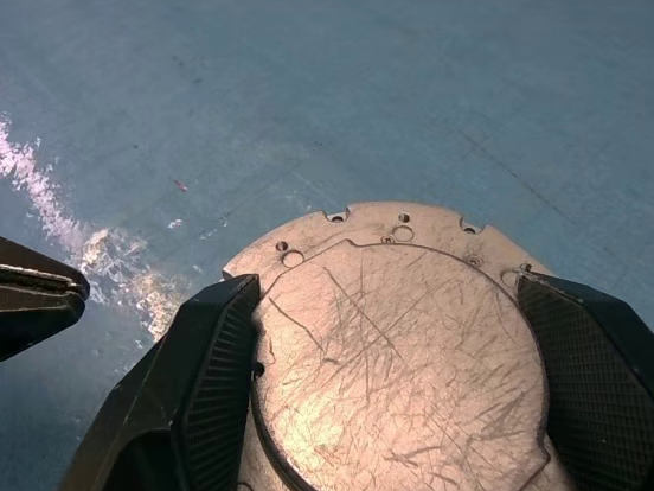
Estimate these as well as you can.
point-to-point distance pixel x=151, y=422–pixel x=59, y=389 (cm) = 10.2
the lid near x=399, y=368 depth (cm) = 8.6
